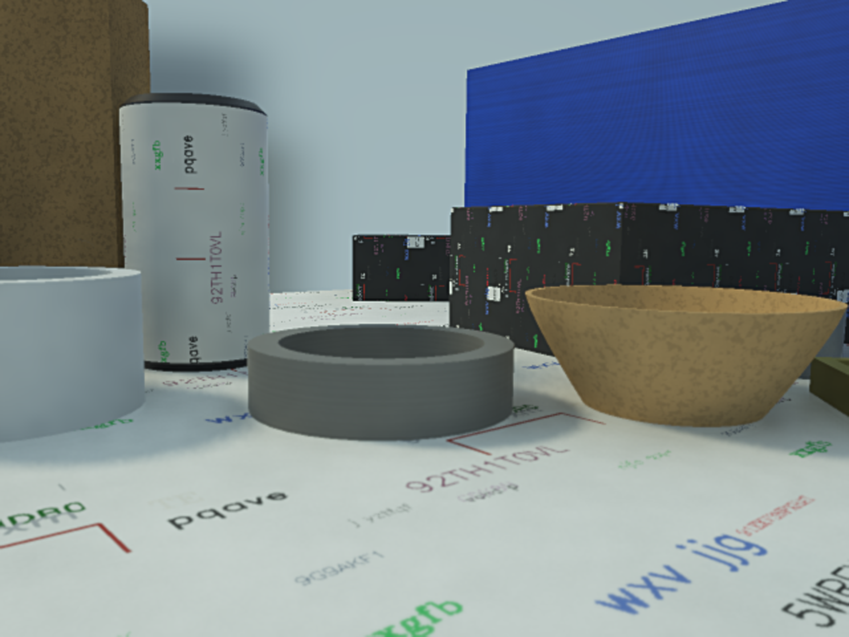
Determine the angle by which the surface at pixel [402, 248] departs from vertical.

Roughly 0°.

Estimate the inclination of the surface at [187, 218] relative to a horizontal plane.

Roughly 90°.

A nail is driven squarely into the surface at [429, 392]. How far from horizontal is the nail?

Roughly 0°.

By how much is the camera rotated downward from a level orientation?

Roughly 7°.

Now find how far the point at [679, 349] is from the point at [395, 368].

Roughly 9 centimetres.

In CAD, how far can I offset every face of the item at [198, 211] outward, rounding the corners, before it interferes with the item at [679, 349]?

Roughly 13 centimetres.

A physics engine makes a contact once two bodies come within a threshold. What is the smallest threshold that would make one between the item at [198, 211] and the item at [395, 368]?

Roughly 4 centimetres.

